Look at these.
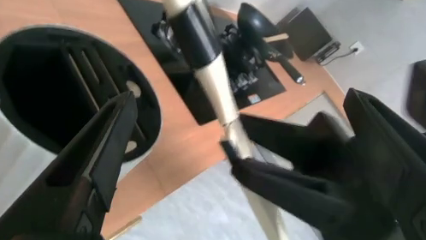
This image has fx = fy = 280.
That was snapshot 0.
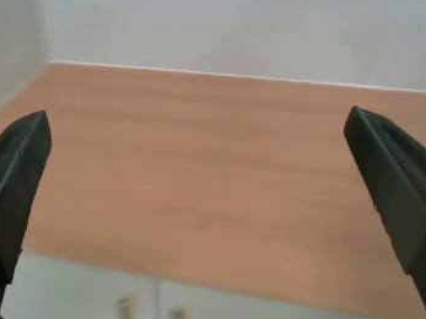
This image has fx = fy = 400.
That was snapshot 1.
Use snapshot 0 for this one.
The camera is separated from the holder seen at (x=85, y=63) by twenty-two centimetres.
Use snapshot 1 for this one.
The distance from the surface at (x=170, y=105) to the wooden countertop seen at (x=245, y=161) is twenty-four centimetres.
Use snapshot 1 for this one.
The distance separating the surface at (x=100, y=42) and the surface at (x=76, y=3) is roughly eleven centimetres.
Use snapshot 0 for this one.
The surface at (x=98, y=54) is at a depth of twenty-four centimetres.
